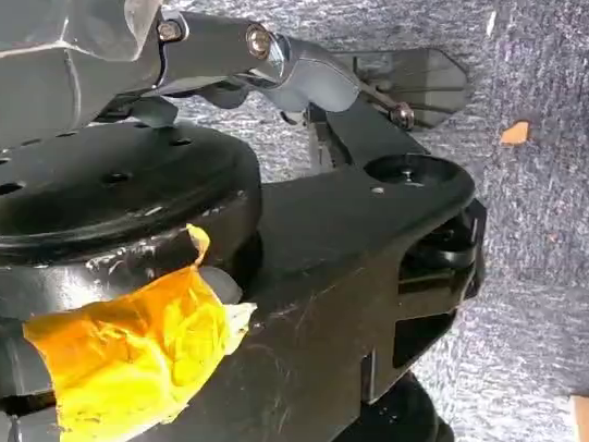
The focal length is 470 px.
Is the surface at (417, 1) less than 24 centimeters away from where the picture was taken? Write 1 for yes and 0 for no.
0
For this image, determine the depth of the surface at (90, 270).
around 10.5 centimeters
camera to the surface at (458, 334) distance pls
around 65.5 centimeters
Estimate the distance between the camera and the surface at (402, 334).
around 21.2 centimeters
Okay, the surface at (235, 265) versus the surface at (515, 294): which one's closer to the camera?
the surface at (235, 265)
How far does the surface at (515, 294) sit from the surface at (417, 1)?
around 36.0 centimeters
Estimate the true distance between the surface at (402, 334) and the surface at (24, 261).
around 16.0 centimeters
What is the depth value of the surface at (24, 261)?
around 10.3 centimeters
